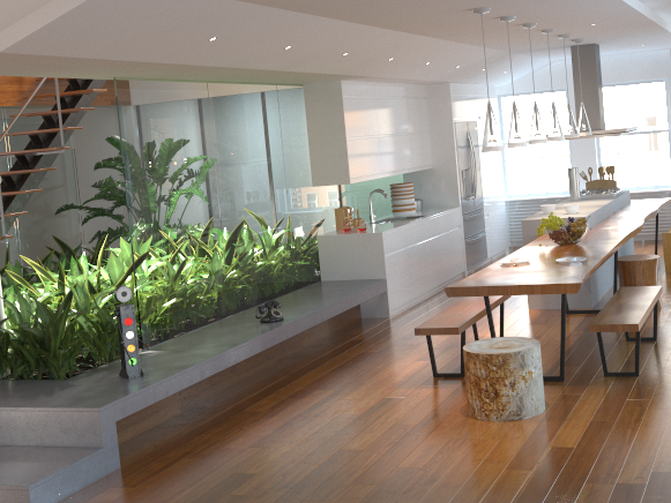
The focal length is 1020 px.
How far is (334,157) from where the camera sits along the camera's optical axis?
970 centimetres

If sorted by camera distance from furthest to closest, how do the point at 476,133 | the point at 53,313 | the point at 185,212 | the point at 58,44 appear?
the point at 476,133, the point at 185,212, the point at 53,313, the point at 58,44

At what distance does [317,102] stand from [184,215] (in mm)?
2401

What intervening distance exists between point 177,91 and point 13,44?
9.14 feet

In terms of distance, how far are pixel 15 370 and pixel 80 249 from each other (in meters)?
3.87

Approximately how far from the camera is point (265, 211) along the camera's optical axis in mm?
8973

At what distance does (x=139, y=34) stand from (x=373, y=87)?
195 inches

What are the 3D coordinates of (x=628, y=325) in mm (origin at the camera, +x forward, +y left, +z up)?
(6395, -1857, -475)

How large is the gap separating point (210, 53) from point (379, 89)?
4.12m

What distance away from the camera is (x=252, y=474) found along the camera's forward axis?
5.49 meters

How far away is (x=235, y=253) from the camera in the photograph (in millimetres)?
8484

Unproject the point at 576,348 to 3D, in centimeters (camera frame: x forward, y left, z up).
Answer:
(757, -180, -73)

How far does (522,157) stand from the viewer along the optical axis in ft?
46.6

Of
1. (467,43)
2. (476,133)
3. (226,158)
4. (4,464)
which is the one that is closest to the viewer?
(4,464)

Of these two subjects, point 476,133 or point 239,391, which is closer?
point 239,391

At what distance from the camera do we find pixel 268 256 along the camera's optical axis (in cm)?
900

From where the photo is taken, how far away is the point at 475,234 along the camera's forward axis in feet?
40.7

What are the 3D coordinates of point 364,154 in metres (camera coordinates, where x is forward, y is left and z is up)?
(10.02, -0.28, 0.96)

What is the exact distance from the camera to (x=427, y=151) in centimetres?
1176

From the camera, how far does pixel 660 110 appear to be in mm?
13392

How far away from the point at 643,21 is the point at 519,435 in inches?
186

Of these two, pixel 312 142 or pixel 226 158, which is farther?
pixel 312 142

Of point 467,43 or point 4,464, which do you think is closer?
point 4,464
